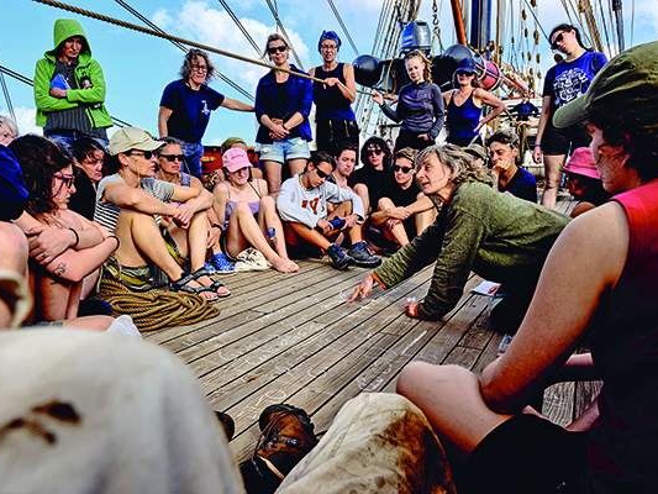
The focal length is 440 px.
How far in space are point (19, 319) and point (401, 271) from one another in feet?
7.66

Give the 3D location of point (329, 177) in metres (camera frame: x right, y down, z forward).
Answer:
(0.00, -0.73, 4.63)

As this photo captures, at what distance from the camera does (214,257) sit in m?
3.83

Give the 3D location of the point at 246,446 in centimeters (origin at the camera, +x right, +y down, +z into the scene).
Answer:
(-25, 60, 134)

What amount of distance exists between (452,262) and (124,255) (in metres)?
2.14

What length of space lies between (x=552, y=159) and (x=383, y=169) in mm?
1775

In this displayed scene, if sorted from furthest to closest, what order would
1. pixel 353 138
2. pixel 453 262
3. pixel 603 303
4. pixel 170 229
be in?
1. pixel 353 138
2. pixel 170 229
3. pixel 453 262
4. pixel 603 303

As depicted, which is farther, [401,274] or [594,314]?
[401,274]

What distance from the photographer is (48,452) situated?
0.25 metres

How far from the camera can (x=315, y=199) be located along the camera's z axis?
429 cm

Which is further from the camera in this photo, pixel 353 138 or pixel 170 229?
pixel 353 138

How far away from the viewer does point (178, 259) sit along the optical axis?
3.35 m

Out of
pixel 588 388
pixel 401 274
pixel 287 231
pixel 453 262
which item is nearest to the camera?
pixel 588 388

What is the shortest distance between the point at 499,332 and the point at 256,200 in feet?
8.68

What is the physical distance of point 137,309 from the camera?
2.41 m

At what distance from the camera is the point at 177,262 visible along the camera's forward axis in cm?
324

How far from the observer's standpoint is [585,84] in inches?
145

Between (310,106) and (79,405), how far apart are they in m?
4.56

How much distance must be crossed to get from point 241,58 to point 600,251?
2.12 metres

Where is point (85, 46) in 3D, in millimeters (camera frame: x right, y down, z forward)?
(-1982, -1636, 3633)

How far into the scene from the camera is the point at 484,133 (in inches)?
349

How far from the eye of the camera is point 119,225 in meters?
2.95

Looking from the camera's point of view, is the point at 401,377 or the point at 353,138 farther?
the point at 353,138
